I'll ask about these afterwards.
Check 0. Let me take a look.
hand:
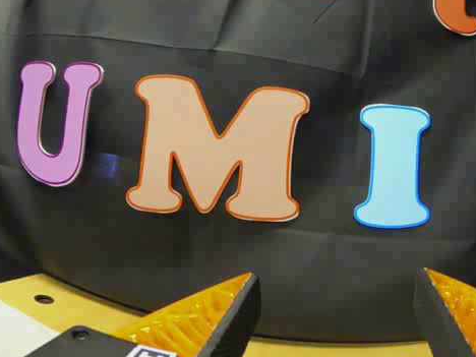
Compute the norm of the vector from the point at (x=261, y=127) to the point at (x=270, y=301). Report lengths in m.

0.410 m

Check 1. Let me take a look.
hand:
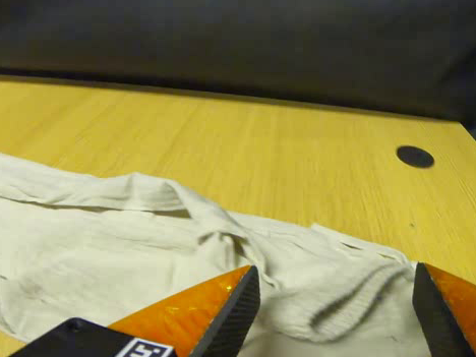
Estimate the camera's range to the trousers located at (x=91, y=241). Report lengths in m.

0.230 m

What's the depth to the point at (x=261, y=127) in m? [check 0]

0.634 m

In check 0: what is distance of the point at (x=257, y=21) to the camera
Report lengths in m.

0.629 m

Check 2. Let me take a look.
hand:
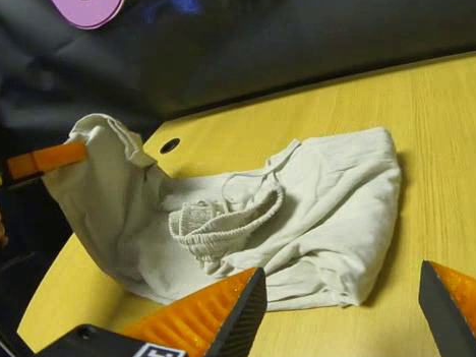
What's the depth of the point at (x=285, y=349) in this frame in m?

0.266 m

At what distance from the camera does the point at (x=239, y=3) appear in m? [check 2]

0.490 m

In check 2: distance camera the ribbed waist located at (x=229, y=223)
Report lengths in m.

0.339 m

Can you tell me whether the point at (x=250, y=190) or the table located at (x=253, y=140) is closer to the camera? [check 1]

The point at (x=250, y=190)

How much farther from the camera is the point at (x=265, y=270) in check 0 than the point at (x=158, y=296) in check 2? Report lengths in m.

0.269 m

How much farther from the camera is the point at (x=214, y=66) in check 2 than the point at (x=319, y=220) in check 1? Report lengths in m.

0.325 m

